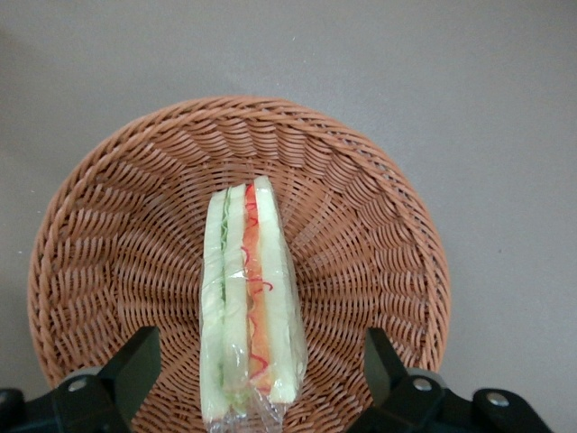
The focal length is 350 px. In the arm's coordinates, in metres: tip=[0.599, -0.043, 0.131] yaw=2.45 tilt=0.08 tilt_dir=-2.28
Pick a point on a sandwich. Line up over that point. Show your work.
Sandwich: at (248, 299)
Spot straight below the gripper: (268, 315)
Gap right in the image ≈ -0.011 m
Gap up in the image ≈ 0.007 m
Image right, in the arm's axes = (cos(yaw), sin(yaw)) = (cos(2.45), sin(2.45)) = (-0.770, 0.638)
Image up, in the arm's axes = (-sin(yaw), cos(yaw)) = (-0.638, -0.770)
Move = gap right × image right + gap up × image up = -0.011 × (-0.770, 0.638) + 0.007 × (-0.638, -0.770) = (0.004, -0.012) m
Goal = tip + move = (0.599, -0.043) + (0.004, -0.012) = (0.603, -0.055) m
Distance to move = √(0.004² + (-0.012)²) = 0.013 m
Lined up already (within 0.02 m)? 0.013 < 0.02, so yes
